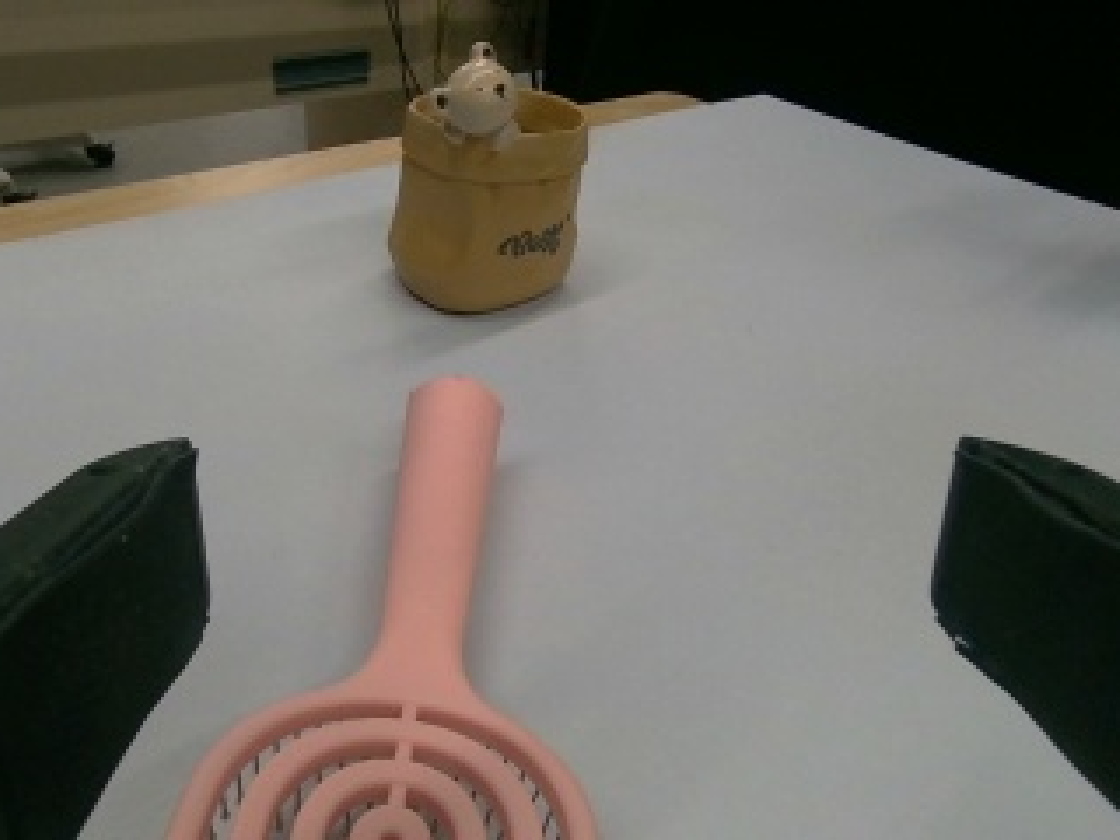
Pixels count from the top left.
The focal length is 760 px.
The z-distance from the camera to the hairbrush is 0.161 meters.
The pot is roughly 0.074 meters across.
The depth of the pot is 0.304 meters.
